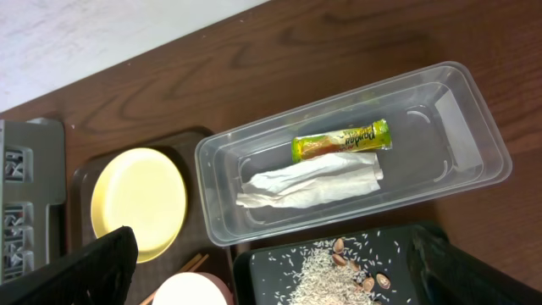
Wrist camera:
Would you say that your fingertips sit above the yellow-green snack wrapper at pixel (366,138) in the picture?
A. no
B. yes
A. no
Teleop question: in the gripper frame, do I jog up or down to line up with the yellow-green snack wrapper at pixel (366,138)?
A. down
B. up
A. down
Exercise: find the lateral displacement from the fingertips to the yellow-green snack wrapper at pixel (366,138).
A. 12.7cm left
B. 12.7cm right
B. 12.7cm right
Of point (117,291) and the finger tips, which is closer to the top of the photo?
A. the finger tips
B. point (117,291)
A. the finger tips
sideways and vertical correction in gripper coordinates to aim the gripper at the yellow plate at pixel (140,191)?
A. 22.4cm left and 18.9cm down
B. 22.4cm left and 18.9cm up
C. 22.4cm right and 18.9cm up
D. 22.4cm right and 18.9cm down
A. 22.4cm left and 18.9cm down
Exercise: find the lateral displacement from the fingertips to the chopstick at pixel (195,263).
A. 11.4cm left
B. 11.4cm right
A. 11.4cm left
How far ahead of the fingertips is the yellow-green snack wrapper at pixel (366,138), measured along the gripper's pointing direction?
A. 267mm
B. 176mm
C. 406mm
A. 267mm
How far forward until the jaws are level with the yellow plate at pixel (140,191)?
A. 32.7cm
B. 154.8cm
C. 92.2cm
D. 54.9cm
A. 32.7cm
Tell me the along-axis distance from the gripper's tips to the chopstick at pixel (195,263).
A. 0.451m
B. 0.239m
B. 0.239m
